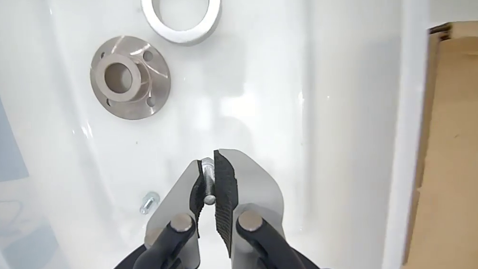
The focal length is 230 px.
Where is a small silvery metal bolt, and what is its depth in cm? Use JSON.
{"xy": [151, 200], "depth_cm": 19.8}
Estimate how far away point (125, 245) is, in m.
0.22
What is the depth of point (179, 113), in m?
0.18
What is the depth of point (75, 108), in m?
0.18
